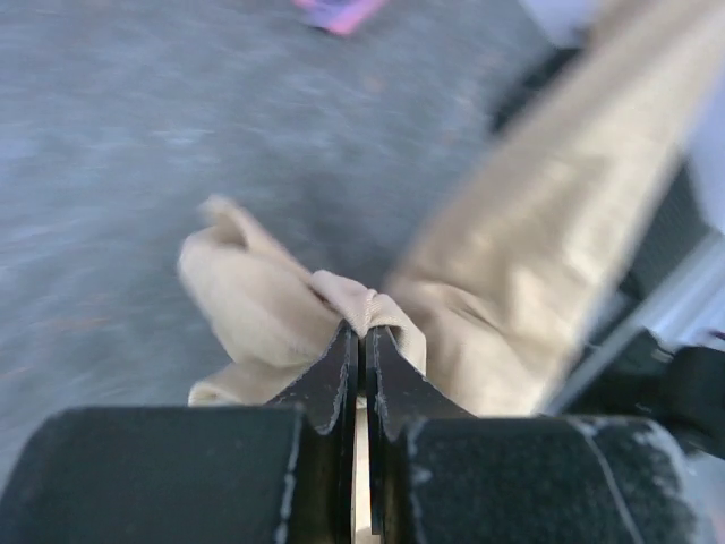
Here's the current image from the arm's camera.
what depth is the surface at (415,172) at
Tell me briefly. The z-distance from the camera to the surface at (415,172) is 475 mm.
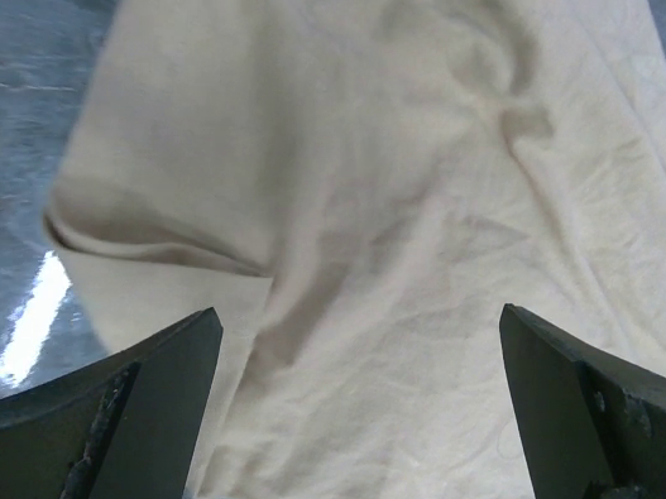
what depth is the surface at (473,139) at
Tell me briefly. The z-distance from the camera to the surface at (473,139) is 215 mm.
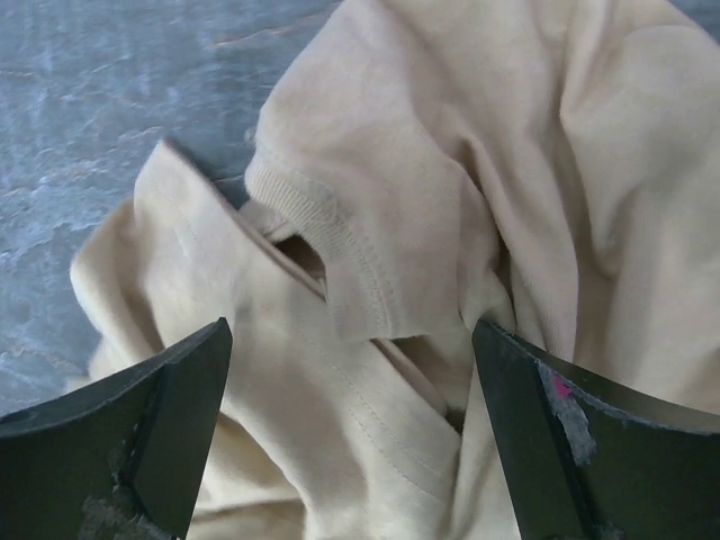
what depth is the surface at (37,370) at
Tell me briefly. The z-distance from the camera to the surface at (37,370) is 215 mm.
